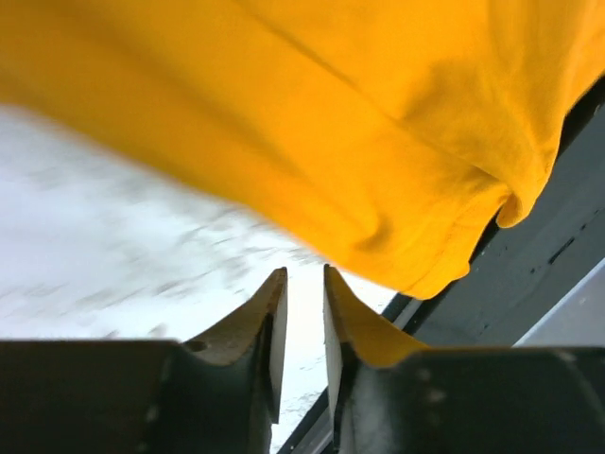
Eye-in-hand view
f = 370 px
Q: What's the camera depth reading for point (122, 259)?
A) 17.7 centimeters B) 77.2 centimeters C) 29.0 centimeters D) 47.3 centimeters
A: A)
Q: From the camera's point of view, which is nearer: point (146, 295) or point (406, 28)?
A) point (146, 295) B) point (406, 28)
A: B)
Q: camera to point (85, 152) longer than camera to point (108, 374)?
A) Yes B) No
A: A)
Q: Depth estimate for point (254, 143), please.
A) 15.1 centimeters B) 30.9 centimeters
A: A)
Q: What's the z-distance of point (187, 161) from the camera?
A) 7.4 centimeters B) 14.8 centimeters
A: B)
